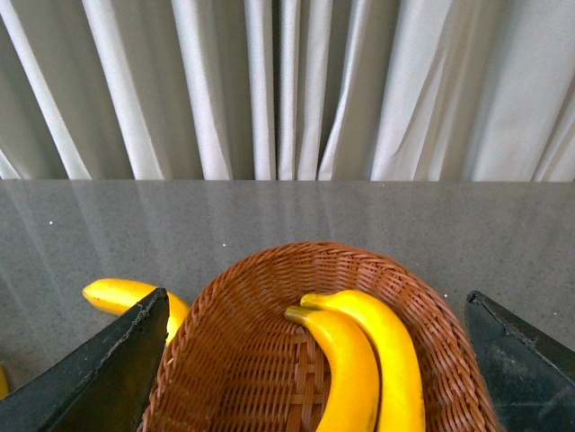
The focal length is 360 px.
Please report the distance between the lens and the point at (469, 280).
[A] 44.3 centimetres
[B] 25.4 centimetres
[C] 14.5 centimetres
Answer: [A]
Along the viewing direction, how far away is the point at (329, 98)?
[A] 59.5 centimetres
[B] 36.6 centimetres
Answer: [A]
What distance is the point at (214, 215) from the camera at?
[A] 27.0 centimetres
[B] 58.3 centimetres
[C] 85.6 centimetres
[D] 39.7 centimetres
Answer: [B]
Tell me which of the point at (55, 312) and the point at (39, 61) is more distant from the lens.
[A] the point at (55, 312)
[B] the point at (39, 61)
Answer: [B]
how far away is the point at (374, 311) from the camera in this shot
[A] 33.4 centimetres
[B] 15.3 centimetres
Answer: [A]
